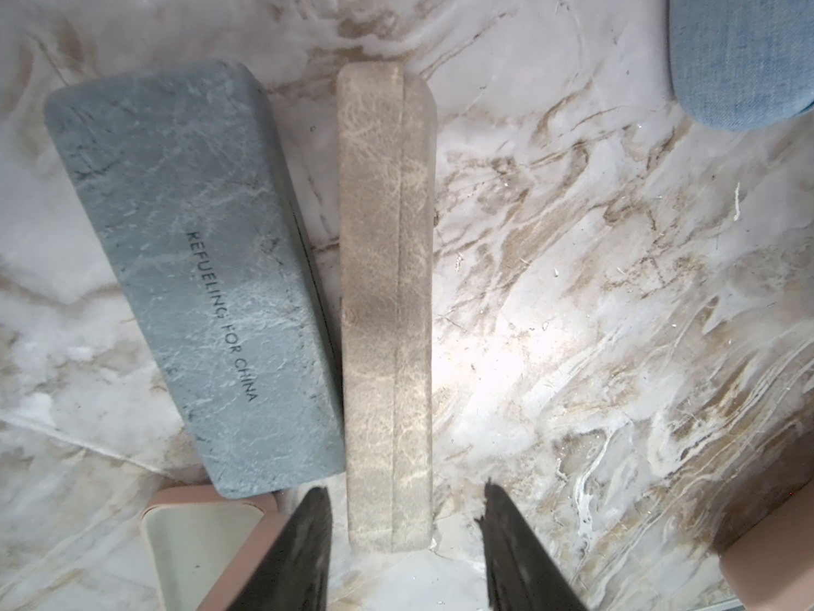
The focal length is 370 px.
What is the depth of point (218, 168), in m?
0.122
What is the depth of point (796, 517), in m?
0.245
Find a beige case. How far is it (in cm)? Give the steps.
Location: (384, 296)
Edge pixels: (341, 307), (432, 305)
Size in pixels = sqrt((432 - 341)^2 + (307 - 305)^2) = 91 px
Physical size ≈ 2.7 cm
Depth = focal length * physical size / size in pixels = 370 * 2.7 / 91 = 11.0 cm
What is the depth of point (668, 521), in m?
0.256
